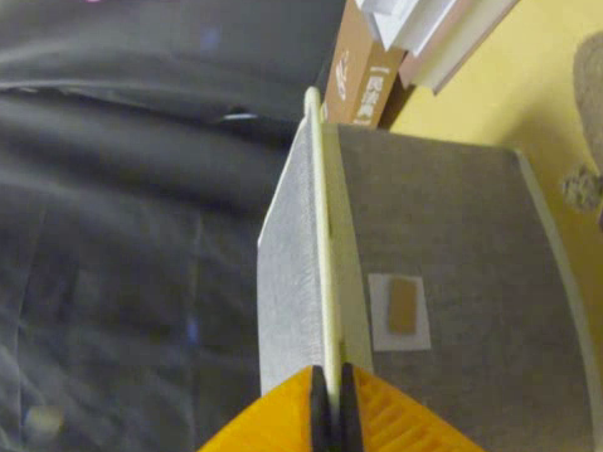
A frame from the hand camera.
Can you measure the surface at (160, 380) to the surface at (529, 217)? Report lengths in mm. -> 778 mm
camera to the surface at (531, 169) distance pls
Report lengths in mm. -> 281 mm
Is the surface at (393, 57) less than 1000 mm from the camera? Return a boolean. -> true
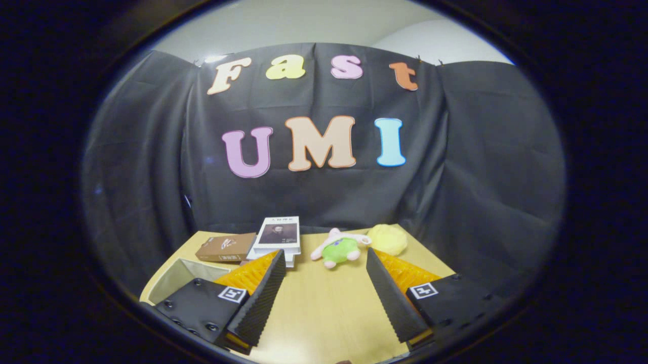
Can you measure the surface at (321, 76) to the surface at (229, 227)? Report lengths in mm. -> 1292 mm
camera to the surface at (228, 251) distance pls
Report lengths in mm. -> 533 mm
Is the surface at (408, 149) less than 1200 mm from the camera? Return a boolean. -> true
